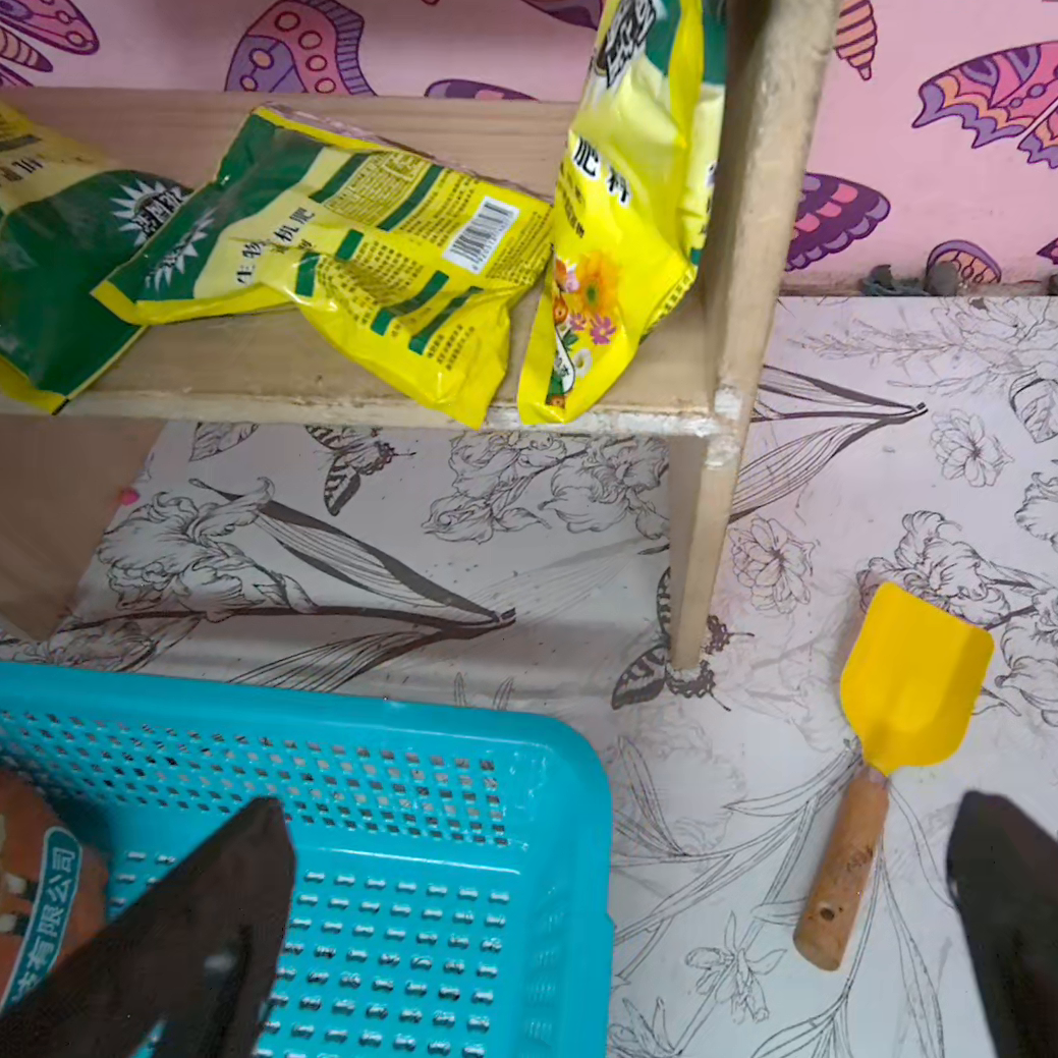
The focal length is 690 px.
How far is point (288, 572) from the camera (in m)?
0.437
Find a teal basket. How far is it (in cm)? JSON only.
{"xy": [443, 965], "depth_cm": 31.7}
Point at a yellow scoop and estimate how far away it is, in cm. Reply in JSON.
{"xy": [919, 660], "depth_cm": 39.4}
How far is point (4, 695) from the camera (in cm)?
28.5
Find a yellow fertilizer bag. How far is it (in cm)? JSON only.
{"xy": [334, 223], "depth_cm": 25.5}
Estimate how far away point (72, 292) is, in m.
0.239
